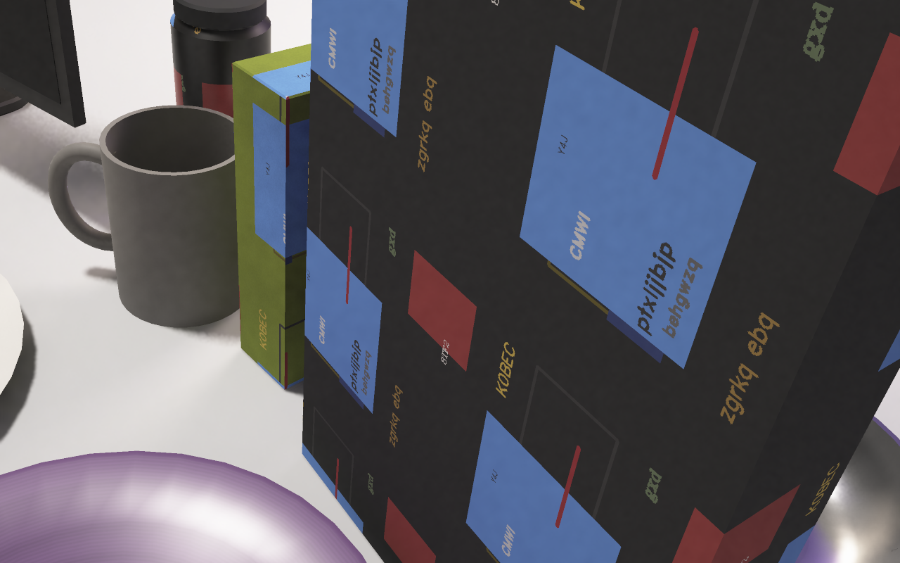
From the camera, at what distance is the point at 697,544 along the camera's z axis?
23.7cm

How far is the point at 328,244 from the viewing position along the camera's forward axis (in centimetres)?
36.1

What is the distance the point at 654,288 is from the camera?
0.223m

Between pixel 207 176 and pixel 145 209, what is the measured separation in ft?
0.119

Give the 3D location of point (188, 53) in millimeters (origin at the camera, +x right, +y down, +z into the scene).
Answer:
(-173, -150, 615)

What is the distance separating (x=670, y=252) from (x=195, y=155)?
37.7 cm

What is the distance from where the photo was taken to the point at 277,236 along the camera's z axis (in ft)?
1.417

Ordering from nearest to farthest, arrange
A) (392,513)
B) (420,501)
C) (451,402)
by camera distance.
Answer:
(451,402), (420,501), (392,513)

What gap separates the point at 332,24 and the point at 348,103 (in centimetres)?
2.6

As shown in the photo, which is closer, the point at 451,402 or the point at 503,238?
the point at 503,238

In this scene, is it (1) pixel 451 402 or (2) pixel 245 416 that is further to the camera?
(2) pixel 245 416

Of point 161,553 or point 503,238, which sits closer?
point 503,238

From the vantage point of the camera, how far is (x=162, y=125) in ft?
1.693

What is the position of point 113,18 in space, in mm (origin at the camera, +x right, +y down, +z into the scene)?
(-300, -234, 832)

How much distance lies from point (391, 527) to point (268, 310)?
134mm

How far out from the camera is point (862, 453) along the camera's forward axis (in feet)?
1.499

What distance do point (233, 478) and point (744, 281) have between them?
0.914 ft

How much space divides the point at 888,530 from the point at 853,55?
0.331m

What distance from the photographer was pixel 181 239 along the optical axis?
480 mm

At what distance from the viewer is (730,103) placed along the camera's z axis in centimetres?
19.0

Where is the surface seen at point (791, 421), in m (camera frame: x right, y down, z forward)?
(0.077, 0.032, 0.211)

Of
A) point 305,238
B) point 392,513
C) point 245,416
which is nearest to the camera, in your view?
point 392,513

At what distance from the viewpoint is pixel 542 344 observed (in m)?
0.266
